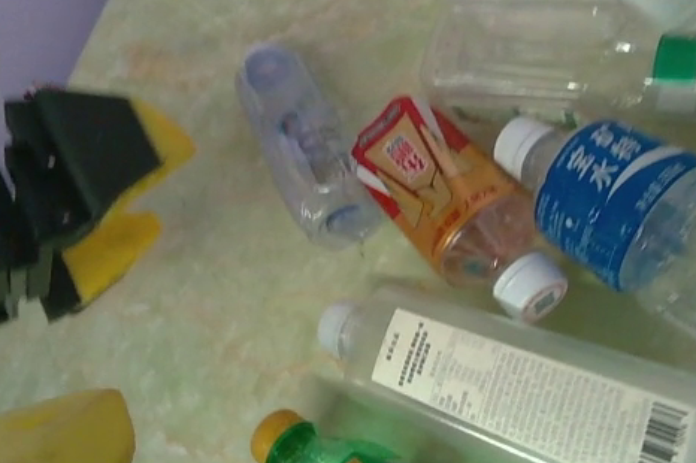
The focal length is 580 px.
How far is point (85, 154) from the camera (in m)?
0.23
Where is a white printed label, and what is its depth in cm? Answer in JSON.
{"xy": [605, 429], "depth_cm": 19.8}
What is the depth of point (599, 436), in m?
0.20
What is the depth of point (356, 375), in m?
0.26
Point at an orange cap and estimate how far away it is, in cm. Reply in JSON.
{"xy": [280, 421], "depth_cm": 28.9}
